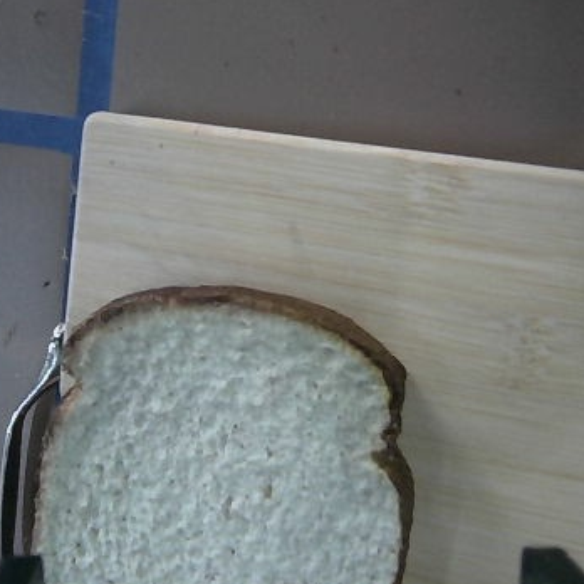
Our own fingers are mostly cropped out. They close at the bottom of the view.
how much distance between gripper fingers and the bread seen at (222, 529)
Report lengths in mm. Approx. 49 mm
